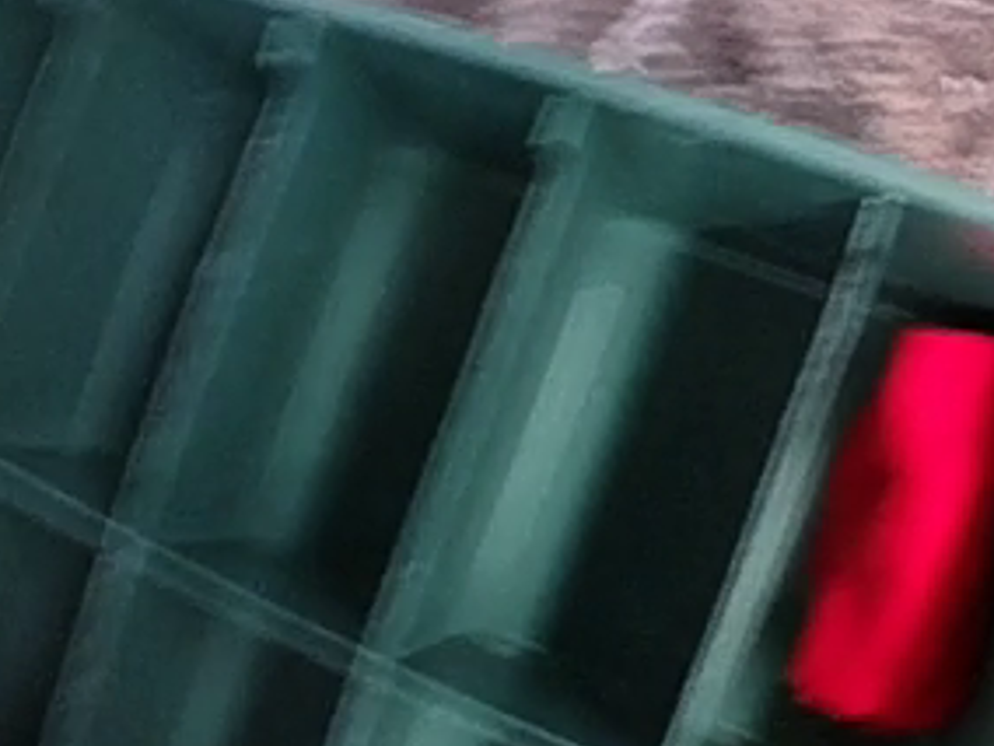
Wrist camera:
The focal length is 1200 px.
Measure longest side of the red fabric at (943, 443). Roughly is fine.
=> I'd guess 82 millimeters.
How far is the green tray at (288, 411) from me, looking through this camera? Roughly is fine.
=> 291 millimeters or so.
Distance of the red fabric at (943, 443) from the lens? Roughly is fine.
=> It's about 230 millimeters away.
